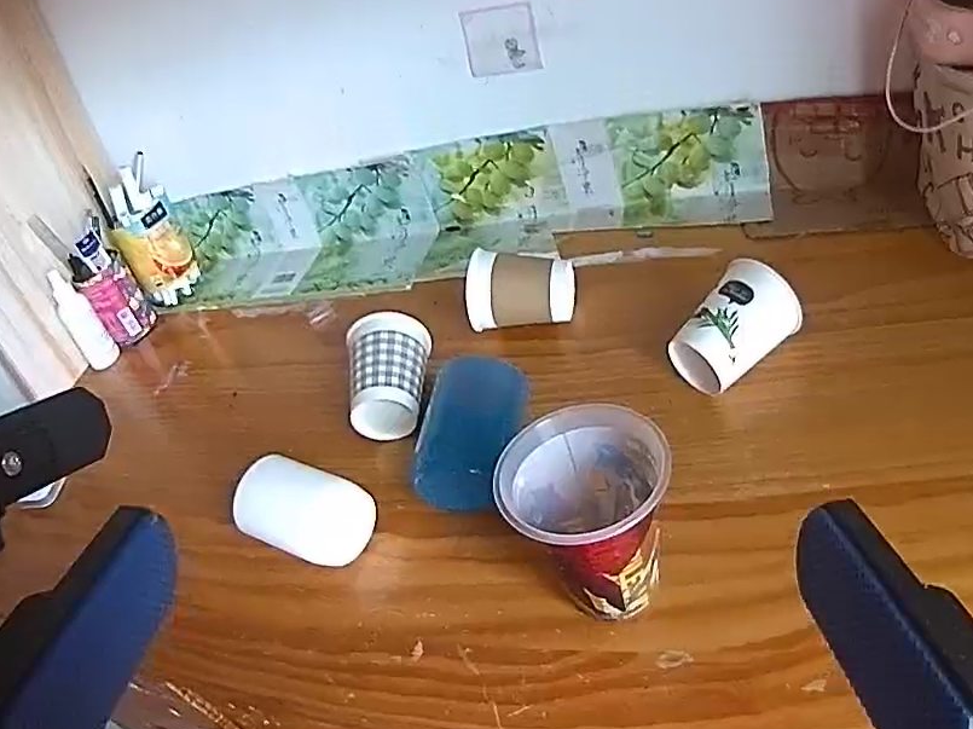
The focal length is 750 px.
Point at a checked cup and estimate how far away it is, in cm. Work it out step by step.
Location: (386, 374)
Edge pixels: (389, 311), (389, 441)
Span in the image = 441 − 311 = 130 px
True span ≈ 10.5 cm
Depth = focal length × true span ÷ span in the image = 750 × 10.5 ÷ 130 = 60.6 cm
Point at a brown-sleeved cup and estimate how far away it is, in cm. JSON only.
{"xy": [519, 289], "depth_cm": 62.5}
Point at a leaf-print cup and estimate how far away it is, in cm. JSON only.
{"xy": [734, 325], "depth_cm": 50.5}
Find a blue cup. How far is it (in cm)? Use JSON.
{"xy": [468, 432], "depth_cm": 50.0}
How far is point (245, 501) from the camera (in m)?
0.50
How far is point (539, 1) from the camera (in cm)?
66.1
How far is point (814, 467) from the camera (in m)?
0.45
